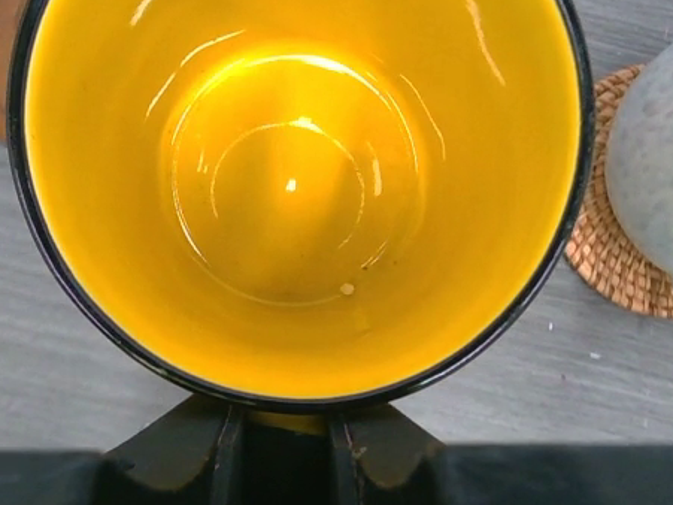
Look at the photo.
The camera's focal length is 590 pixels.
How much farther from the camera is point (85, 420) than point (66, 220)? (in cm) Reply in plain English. Taking point (66, 220) as the reference, point (85, 420) is farther away by 12.0 cm.
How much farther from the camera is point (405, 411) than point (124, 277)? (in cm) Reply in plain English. Taking point (124, 277) as the reference, point (405, 411) is farther away by 12.9 cm.
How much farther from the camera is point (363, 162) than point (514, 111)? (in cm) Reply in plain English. Taking point (514, 111) as the reference, point (363, 162) is farther away by 2.9 cm.
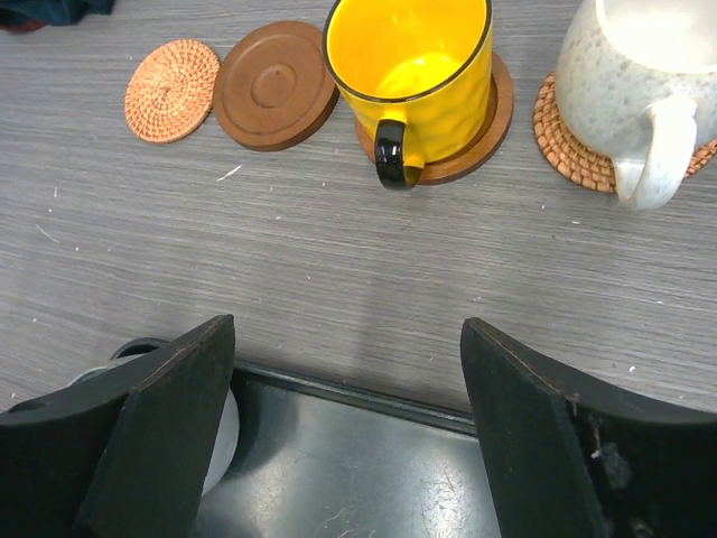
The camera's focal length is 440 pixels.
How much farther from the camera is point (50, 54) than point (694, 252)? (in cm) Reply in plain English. Taking point (694, 252) as the reference, point (50, 54) is farther away by 19.9 cm.
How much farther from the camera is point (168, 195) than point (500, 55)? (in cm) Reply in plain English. Taking point (500, 55) as the reference, point (168, 195) is farther away by 6.2 cm.
